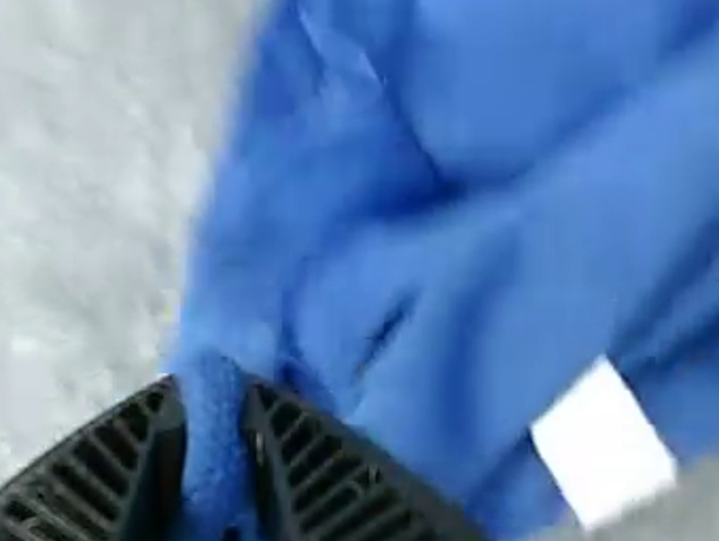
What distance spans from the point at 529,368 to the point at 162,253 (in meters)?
0.071

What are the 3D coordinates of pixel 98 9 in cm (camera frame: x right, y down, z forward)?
(-4.8, -4.8, 17.3)

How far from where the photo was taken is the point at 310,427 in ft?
0.389

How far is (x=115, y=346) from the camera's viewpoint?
7.21 inches

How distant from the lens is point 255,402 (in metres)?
0.125

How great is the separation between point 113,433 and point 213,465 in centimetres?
1.5

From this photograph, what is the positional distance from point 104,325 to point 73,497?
86mm

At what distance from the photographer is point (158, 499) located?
115mm

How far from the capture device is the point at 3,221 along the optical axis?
18.0 cm

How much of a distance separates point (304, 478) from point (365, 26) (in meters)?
0.082

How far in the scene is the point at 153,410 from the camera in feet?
0.399

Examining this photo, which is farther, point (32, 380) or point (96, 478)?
point (32, 380)

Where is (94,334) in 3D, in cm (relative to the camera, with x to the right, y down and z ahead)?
(-5.1, 1.2, 18.3)

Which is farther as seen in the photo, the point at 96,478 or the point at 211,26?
the point at 211,26

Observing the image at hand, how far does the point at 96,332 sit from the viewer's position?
0.600ft

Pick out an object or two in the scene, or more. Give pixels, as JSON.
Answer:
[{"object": "white tag", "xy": [603, 448]}]

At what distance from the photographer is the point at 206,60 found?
0.174 m
